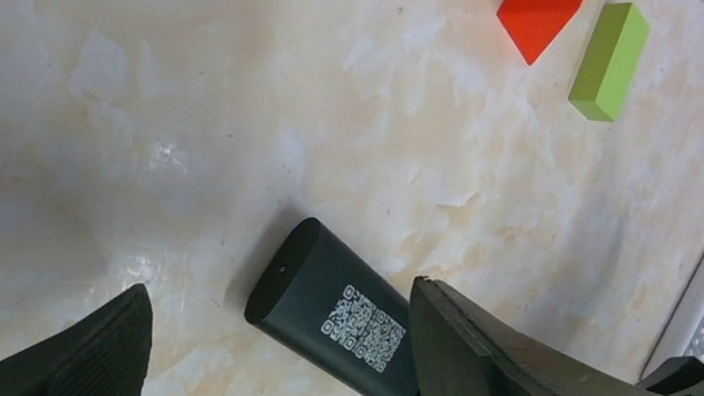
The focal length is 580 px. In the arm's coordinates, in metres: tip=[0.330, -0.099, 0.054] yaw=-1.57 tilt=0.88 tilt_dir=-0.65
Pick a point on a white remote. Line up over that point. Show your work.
White remote: pixel (696, 324)
Going straight down, the gripper lands at: (213, 260)
Error right in the picture ≈ 0.376 m
Error up in the picture ≈ -0.105 m
Picture right, in the arm's axes = (cos(yaw), sin(yaw)) = (cos(-1.57), sin(-1.57)) = (0.001, -1.000)
Picture up, in the arm's axes = (-sin(yaw), cos(yaw)) = (1.000, 0.001)
Move = error right · picture right + error up · picture up = 0.376 · (0.001, -1.000) + (-0.105) · (1.000, 0.001) = (-0.105, -0.376) m
Target = tip + move = (0.330, -0.099) + (-0.105, -0.376) = (0.225, -0.475) m
Length of the move = √((-0.105)² + (-0.376)²) = 0.390 m
Lined up already (within 0.02 m)? 0.390 ≥ 0.02, so no
